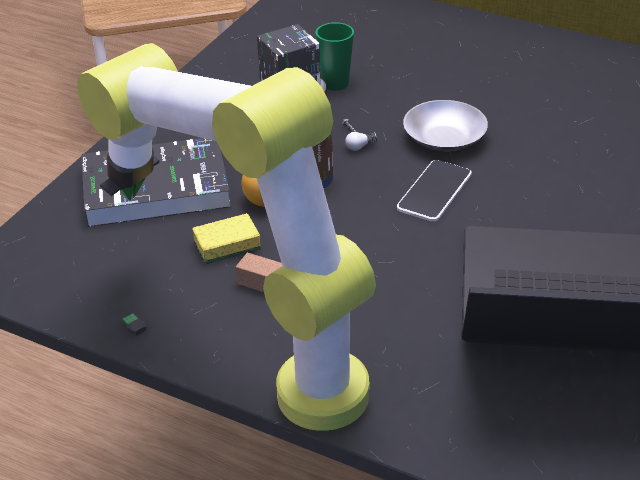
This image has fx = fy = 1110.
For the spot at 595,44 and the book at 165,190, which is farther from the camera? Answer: The farther one is the spot at 595,44.
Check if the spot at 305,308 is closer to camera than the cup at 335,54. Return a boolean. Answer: true
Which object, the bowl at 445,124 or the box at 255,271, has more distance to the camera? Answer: The bowl is the more distant one.
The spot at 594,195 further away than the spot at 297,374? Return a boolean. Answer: true
